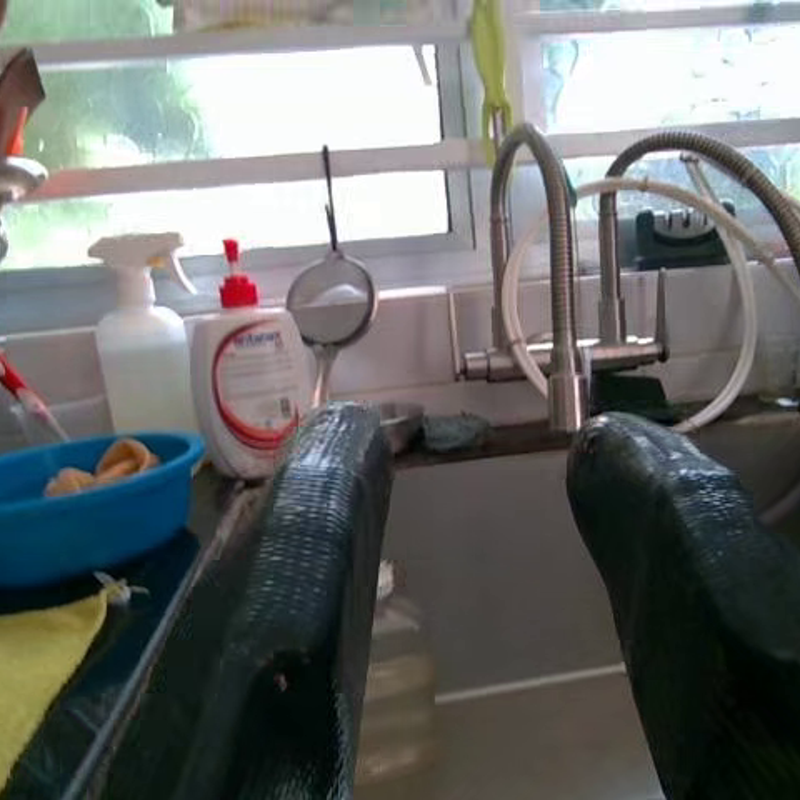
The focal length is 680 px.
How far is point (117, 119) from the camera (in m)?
0.627
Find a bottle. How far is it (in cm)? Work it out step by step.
Pixel: (142, 345)
Edges: (95, 338), (183, 331)
Apparent size = √((183 − 95)² + (338 − 331)²) = 88 px
Physical size ≈ 6.8 cm
Distance from the camera = focal length × physical size ÷ apparent size = 680 × 6.8 ÷ 88 = 52.5 cm
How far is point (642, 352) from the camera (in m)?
0.569
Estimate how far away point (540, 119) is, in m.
0.666
